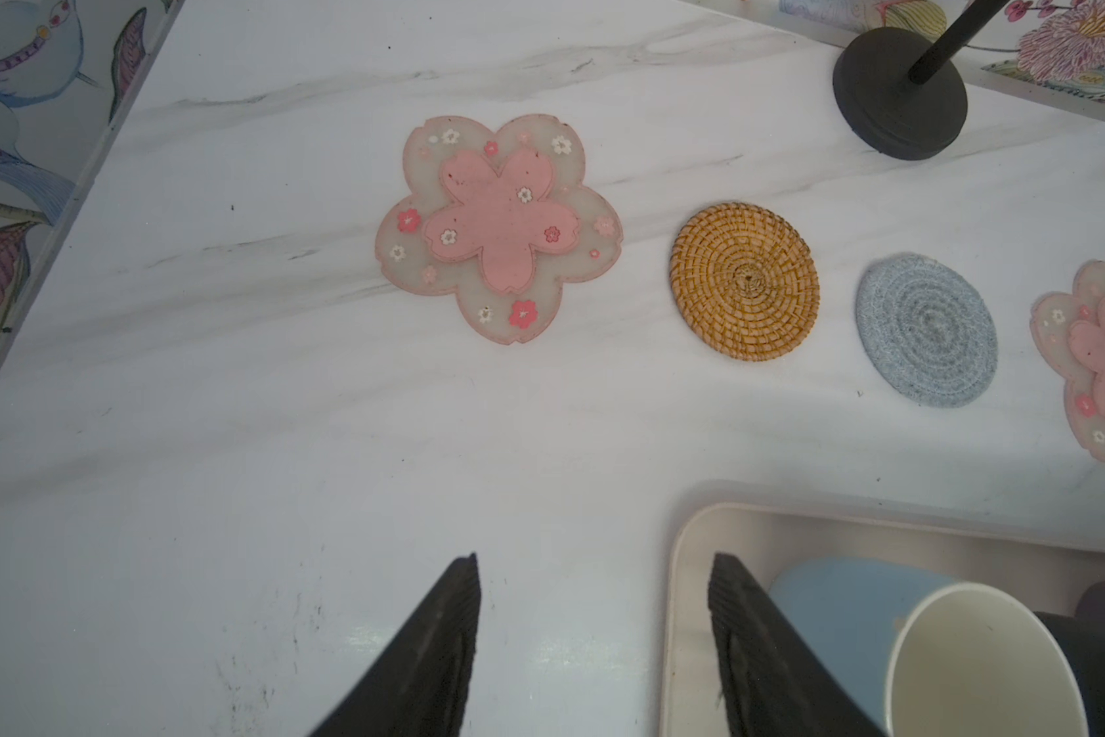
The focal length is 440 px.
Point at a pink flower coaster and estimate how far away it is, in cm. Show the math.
Location: (500, 229)
Opposite edges: (403, 159), (601, 274)
Span in pixels = √((601 - 403)² + (274 - 159)²) = 229 px
Physical span ≈ 14.8 cm
Depth = focal length · physical span / span in pixels = 440 · 14.8 / 229 = 28.4 cm
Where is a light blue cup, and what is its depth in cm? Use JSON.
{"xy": [942, 656], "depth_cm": 21.2}
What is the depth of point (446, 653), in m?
0.07
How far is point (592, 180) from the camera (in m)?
0.31
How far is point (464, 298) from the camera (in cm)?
27.4
